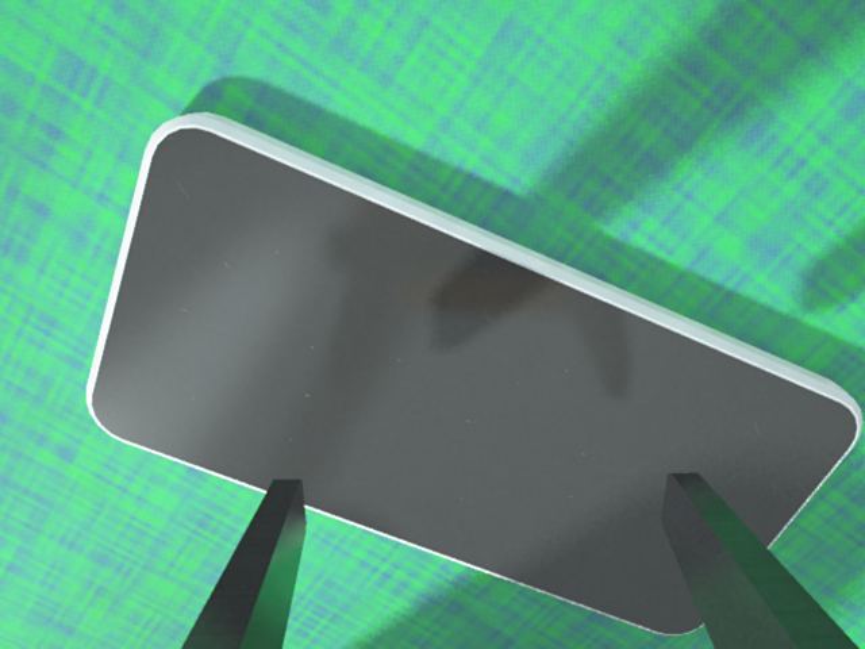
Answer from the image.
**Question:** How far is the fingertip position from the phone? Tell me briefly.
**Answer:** 2.8 cm in a straight line.

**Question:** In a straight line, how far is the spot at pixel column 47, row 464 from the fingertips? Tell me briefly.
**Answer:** Distance is 10.9 cm.

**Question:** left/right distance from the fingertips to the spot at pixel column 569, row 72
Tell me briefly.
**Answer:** 1.6 cm to the right or so.

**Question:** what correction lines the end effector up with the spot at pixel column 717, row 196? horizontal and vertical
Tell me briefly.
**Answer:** 4.6 cm to the right and 4.8 cm up, roughly.

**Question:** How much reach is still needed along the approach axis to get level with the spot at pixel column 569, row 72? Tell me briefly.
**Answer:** That'd be 3.0 cm.

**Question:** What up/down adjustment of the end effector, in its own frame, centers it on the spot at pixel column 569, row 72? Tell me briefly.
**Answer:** 7.1 cm up.

